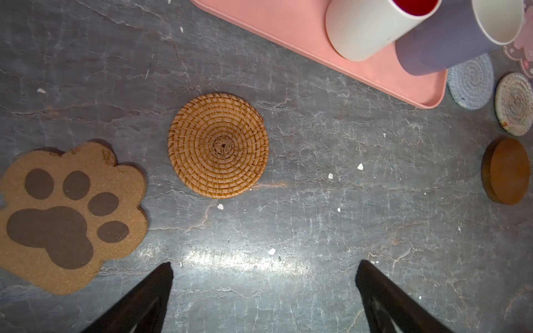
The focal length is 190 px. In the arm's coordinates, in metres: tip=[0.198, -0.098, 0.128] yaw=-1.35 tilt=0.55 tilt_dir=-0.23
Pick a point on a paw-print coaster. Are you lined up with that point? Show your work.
Paw-print coaster: pixel (73, 219)
Where the gripper would land: (234, 215)
Error right in the picture ≈ -0.146 m
Error up in the picture ≈ 0.007 m (as if seen from straight overhead; perspective puts the point's pixel below the landing spot)
Picture right, in the arm's axes = (cos(yaw), sin(yaw)) = (cos(-1.35), sin(-1.35)) = (0.219, -0.976)
Picture up, in the arm's axes = (-sin(yaw), cos(yaw)) = (0.976, 0.219)
Move = error right × picture right + error up × picture up = -0.146 × (0.219, -0.976) + 0.007 × (0.976, 0.219) = (-0.025, 0.144) m
New position = tip + move = (0.198, -0.098) + (-0.025, 0.144) = (0.173, 0.046) m
Length of the move = √((-0.025)² + 0.144²) = 0.146 m
Lined up (within 0.02 m)? 0.146 ≥ 0.02, so no
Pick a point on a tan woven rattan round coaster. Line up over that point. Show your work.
Tan woven rattan round coaster: pixel (217, 133)
Where the gripper would land: (234, 215)
Error right in the picture ≈ -0.020 m
Error up in the picture ≈ 0.085 m
Picture right, in the arm's axes = (cos(yaw), sin(yaw)) = (cos(-1.35), sin(-1.35)) = (0.219, -0.976)
Picture up, in the arm's axes = (-sin(yaw), cos(yaw)) = (0.976, 0.219)
Move = error right × picture right + error up × picture up = -0.020 × (0.219, -0.976) + 0.085 × (0.976, 0.219) = (0.079, 0.038) m
New position = tip + move = (0.198, -0.098) + (0.079, 0.038) = (0.277, -0.060) m
Length of the move = √(0.079² + 0.038²) = 0.088 m
Already lined up (within 0.02 m)? 0.088 ≥ 0.02, so no
